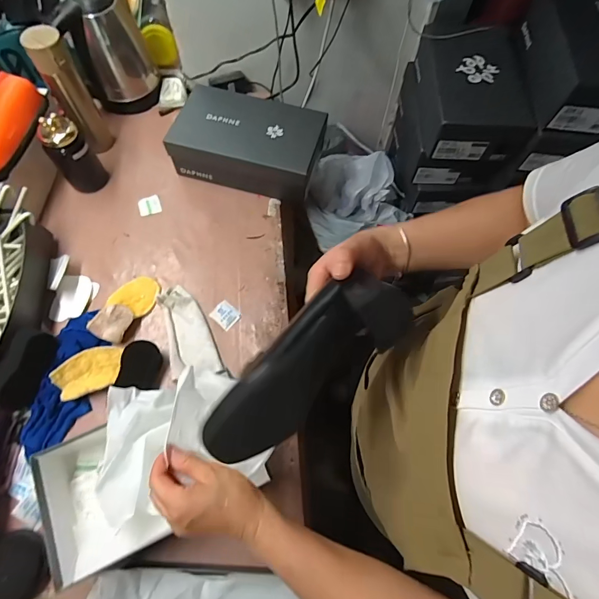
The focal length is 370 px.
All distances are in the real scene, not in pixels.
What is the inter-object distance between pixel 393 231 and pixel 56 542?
0.614 m

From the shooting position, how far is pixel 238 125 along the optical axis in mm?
759

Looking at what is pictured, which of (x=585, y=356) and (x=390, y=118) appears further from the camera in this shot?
(x=390, y=118)

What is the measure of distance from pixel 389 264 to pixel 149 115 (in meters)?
0.761

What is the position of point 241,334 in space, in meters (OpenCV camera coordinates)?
(-0.108, 0.065, 0.692)

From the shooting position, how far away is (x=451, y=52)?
77.4 centimetres

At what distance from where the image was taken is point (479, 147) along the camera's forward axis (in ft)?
2.439

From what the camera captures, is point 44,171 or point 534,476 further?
point 44,171

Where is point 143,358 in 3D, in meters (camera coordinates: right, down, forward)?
(-0.272, 0.103, 0.646)

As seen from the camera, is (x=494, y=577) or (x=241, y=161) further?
(x=241, y=161)

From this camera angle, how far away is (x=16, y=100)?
2.278 feet

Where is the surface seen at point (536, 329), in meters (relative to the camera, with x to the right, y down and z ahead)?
(0.157, 0.020, 0.247)

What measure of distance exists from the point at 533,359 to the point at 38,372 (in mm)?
683

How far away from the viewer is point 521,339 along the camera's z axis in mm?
256

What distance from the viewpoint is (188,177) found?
821 mm

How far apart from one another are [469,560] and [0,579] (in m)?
0.634

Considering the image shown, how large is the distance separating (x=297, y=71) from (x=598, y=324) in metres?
0.873

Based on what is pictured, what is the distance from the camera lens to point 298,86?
0.910m

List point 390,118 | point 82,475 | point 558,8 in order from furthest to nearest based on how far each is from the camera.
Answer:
point 390,118
point 558,8
point 82,475

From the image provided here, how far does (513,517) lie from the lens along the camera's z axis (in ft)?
0.726

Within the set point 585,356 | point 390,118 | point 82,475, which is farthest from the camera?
point 390,118

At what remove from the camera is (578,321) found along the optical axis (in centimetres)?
22.1

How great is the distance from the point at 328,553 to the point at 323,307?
22.8 centimetres
